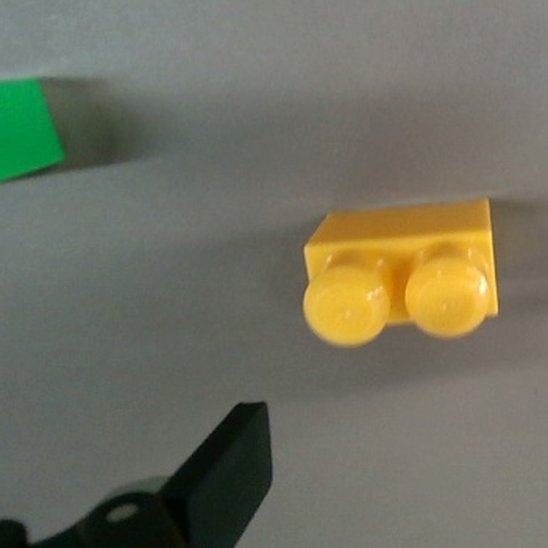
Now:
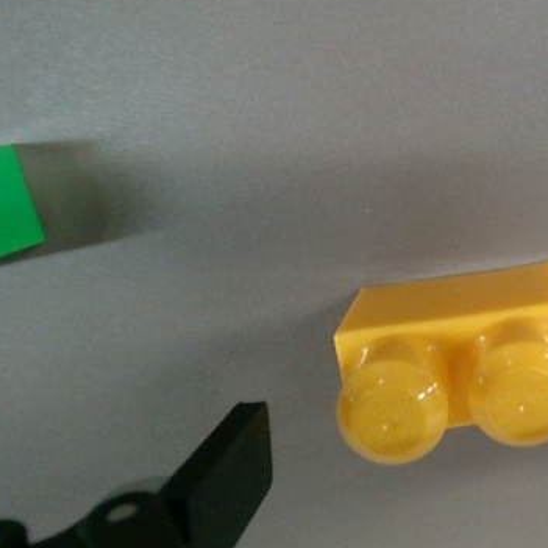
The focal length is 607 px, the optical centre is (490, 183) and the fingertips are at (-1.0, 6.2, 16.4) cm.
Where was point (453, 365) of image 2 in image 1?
[396, 274]
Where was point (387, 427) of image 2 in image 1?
[342, 317]
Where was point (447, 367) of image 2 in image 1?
[392, 275]
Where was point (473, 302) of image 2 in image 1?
[417, 227]
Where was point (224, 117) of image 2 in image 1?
[217, 64]
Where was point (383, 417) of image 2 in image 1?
[339, 310]
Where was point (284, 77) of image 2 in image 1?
[269, 33]
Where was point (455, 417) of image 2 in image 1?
[395, 313]
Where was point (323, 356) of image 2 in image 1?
[295, 262]
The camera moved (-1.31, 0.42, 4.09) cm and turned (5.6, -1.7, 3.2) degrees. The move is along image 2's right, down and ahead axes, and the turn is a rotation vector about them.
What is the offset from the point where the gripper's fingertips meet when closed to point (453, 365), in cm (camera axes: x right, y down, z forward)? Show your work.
Same point in image 1: (396, 274)
Lens distortion: small
Without the rotation = (396, 274) rotated by (-5.6, 1.7, -3.2) degrees = (420, 340)
Disparity in x = 420 − 453 = -33 px
Pixels from centre = 420 − 490 = -70 px
Depth = (focal length × move right − pixels from centre × move ahead) / disparity = (607 × (-1.31) − (-70) × 4.09) / (-33) = (-795.17 − (-286.3)) / (-33) = -508.87 / (-33) = 15.4 cm
Right of the camera = (x − centre x) × depth / focal length = (453 − 490) × 15.4 / 607 = -0.9 cm
Down from the camera = (y − centre y) × depth / focal length = (365 − 183) × 15.4 / 607 = 4.6 cm
From the fingertips = (right, down, depth) − fingertips = (-0.9, 4.6, 15.4) − (-1.0, 6.2, 16.4) = (0.1, -1.6, -1.0) cm
Between the fingers? maybe
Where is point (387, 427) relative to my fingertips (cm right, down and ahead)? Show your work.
Same point in image 1: (342, 317)
Lens distortion: small
Without the rotation = (342, 317) rotated by (-5.6, 1.7, -3.2) degrees = (367, 387)
Disparity in y = 387 − 427 = -40 px
Pixels from centre = 387 − 183 = 204 px
Depth = (focal length × move down − pixels from centre × move ahead) / disparity = (607 × 0.42 − 204 × 4.09) / (-40) = (254.94 − 834.36) / (-40) = -579.42 / (-40) = 14.5 cm
Right of the camera = (x − centre x) × depth / focal length = (387 − 490) × 14.5 / 607 = -2.5 cm
Down from the camera = (y − centre y) × depth / focal length = (427 − 183) × 14.5 / 607 = 5.8 cm
From the fingertips = (right, down, depth) − fingertips = (-2.5, 5.8, 14.5) − (-1.0, 6.2, 16.4) = (-1.5, -0.4, -1.9) cm
Between the fingers? yes
